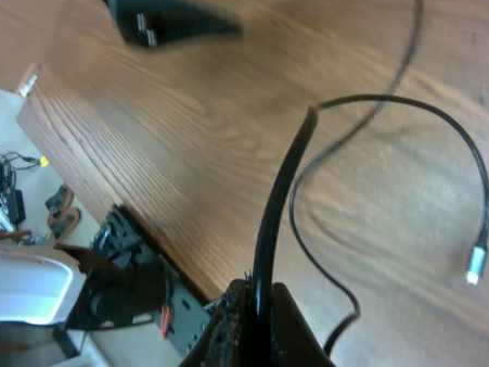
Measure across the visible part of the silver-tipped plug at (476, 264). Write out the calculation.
Actual size ≈ 3.6 cm
Edges: (472, 283), (481, 245)
Size in the image = √((481 - 472)² + (283 - 245)²) = 39 px
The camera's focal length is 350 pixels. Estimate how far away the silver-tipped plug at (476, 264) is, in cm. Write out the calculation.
Depth = focal length × actual size / size in the image = 350 × 3.6 / 39 = 32.3 cm
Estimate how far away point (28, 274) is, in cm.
29.6
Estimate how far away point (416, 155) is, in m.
0.362
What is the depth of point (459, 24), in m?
0.358
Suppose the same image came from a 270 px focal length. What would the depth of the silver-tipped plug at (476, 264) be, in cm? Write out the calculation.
Depth = focal length × actual size / size in the image = 270 × 3.6 / 39 = 24.9 cm
